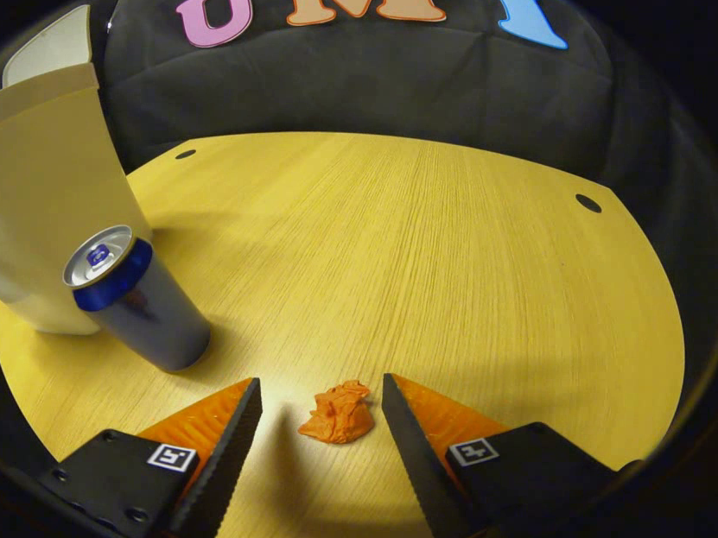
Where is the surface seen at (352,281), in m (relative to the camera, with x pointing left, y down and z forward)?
(0.005, 0.010, 0.220)

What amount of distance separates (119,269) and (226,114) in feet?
2.183

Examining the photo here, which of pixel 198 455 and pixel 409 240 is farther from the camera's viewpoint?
pixel 409 240

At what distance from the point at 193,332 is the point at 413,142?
0.480 m

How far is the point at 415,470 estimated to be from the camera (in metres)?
0.079

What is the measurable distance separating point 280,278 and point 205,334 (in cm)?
7.9

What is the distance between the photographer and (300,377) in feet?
0.526

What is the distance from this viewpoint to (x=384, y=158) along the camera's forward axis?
1.315ft

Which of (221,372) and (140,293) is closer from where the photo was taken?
(140,293)

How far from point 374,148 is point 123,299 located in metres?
0.432

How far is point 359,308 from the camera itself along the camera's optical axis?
20.1 cm

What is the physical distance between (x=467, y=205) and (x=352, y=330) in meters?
0.215

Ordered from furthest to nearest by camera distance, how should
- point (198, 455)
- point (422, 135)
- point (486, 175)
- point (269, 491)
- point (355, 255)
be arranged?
point (422, 135)
point (486, 175)
point (355, 255)
point (269, 491)
point (198, 455)

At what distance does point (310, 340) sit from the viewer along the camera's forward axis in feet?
0.593

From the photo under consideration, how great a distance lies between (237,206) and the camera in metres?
0.307

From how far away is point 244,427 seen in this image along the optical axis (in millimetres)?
94

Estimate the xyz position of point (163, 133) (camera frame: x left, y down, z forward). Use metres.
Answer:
(0.543, -0.475, 0.601)

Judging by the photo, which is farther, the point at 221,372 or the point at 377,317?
the point at 377,317

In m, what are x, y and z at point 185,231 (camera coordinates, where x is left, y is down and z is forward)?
(0.192, -0.053, 0.275)

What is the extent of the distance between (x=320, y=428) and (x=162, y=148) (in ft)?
3.061

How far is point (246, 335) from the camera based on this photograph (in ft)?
0.597

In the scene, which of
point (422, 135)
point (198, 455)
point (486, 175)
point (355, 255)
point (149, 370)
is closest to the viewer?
point (198, 455)

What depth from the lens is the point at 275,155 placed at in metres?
0.428
